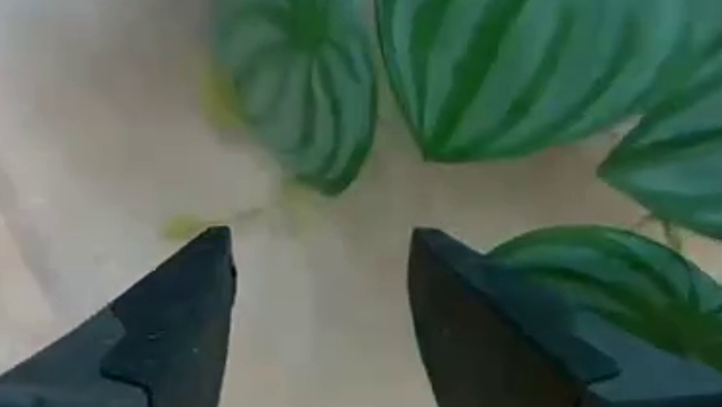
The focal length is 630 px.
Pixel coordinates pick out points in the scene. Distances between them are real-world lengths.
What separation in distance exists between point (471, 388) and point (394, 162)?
0.087m

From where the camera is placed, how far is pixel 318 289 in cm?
15.4

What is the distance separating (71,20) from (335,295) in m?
0.099

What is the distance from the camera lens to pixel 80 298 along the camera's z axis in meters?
0.140

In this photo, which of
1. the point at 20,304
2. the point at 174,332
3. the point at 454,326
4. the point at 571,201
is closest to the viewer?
the point at 174,332

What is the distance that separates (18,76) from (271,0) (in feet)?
0.226

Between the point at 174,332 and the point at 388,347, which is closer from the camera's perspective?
the point at 174,332

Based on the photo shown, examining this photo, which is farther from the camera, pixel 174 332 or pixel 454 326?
pixel 454 326

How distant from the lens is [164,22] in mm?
161

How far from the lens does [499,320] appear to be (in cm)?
7.7

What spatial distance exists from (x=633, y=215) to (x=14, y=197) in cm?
15.8

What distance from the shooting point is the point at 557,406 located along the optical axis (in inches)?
2.62

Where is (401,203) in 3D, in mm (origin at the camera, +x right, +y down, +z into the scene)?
(10, 0, 164)

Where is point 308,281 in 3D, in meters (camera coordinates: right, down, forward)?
(-0.013, 0.019, 0.154)

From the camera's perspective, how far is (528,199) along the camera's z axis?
0.172m

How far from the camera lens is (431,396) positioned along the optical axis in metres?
0.154

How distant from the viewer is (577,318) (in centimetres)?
7.7

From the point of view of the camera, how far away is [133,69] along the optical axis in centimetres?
15.6

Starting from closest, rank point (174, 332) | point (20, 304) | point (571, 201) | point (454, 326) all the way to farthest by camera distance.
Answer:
point (174, 332), point (454, 326), point (20, 304), point (571, 201)

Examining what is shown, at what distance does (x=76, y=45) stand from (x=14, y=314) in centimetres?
6.9

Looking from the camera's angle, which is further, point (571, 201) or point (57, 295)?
point (571, 201)

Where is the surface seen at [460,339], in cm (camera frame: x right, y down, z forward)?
(1.3, 1.8, 8.8)

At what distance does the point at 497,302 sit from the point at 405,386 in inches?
3.12
